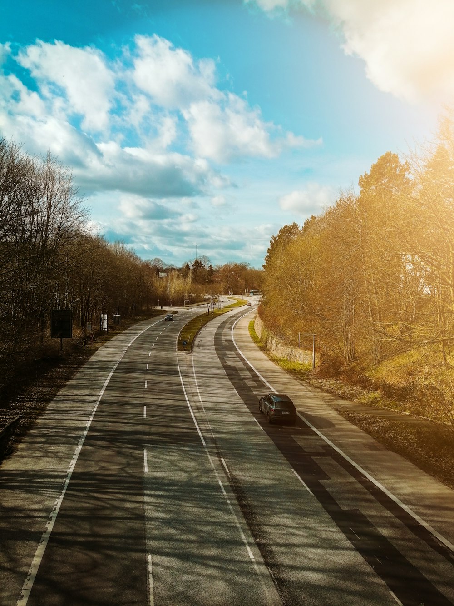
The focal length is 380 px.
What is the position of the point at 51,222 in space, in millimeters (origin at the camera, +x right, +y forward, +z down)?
(-17858, 38500, -8203)

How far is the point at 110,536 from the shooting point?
34.7ft

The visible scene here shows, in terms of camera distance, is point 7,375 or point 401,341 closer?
point 401,341

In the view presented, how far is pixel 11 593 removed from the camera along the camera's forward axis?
854 centimetres

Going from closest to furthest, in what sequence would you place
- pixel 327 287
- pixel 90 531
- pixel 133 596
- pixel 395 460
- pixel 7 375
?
pixel 133 596 < pixel 90 531 < pixel 395 460 < pixel 7 375 < pixel 327 287

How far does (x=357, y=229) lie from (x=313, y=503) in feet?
73.3

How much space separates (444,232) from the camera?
14.7m

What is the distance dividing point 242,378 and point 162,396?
31.0 ft

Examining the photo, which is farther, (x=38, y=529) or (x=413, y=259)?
(x=413, y=259)

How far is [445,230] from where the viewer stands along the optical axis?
14.8 meters

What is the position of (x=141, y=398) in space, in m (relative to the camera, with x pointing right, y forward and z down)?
(-5.70, 25.38, 6.41)

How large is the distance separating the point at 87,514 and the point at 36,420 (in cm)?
1098

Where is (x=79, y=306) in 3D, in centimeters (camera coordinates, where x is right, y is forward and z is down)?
(-2446, 6297, 60)

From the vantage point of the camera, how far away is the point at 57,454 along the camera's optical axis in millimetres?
16219

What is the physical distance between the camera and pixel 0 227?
65.8 ft

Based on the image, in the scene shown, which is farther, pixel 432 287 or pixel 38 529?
pixel 432 287

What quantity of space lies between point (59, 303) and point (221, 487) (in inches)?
1517

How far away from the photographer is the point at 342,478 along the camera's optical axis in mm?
14508

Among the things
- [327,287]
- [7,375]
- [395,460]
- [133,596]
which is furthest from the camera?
[327,287]

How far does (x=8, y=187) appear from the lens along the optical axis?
70.7ft

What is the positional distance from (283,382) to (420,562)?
23259 mm

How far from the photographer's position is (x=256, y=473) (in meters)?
14.7

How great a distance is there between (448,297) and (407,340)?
2.43m
